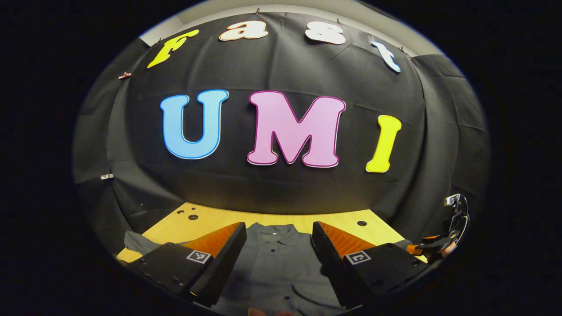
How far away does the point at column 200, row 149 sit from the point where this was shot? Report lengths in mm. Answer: roughly 498 millimeters
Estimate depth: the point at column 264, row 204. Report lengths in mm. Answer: roughly 621 millimeters
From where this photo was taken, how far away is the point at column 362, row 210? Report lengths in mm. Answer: roughly 626 millimeters
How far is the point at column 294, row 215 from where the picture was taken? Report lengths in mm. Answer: roughly 650 millimeters
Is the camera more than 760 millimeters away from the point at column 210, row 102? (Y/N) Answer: N
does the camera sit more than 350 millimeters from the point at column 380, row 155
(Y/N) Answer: Y
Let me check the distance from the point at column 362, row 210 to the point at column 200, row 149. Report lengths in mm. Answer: roughly 852 millimeters
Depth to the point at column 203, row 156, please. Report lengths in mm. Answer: roughly 512 millimeters
